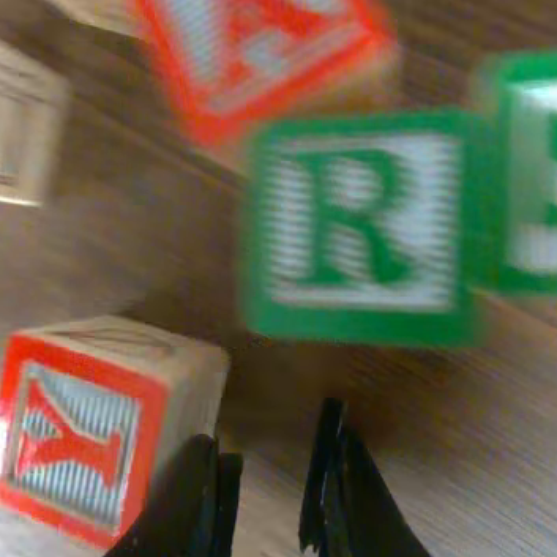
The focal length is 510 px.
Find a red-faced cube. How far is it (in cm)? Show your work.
Position in the image: (265, 56)
Opposite edges: (160, 70), (393, 70)
Apparent size = 393 - 160 = 233 px
Physical size ≈ 3.3 cm
Depth = focal length · physical size / apparent size = 510 · 3.3 / 233 = 7.2 cm
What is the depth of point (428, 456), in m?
0.093
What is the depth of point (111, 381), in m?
0.078
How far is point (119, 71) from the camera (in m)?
0.110
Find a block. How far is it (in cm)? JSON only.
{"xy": [114, 382], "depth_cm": 7.8}
